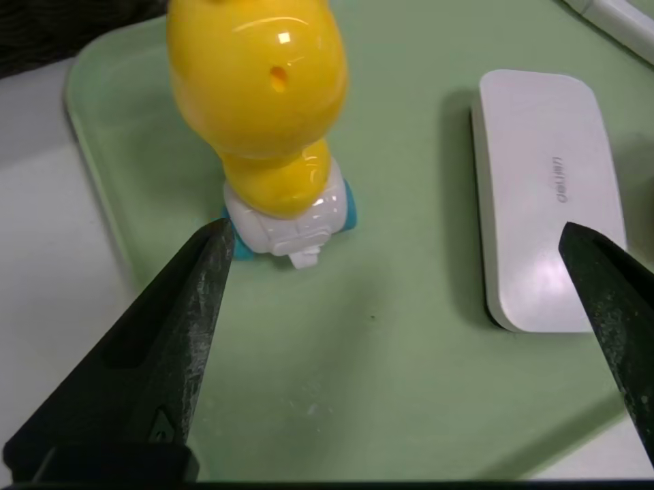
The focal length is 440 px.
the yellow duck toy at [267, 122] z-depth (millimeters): 119
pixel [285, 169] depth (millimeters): 154
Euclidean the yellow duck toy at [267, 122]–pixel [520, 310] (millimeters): 126
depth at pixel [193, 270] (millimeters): 99
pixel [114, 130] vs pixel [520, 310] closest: pixel [520, 310]
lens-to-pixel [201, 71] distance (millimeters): 113
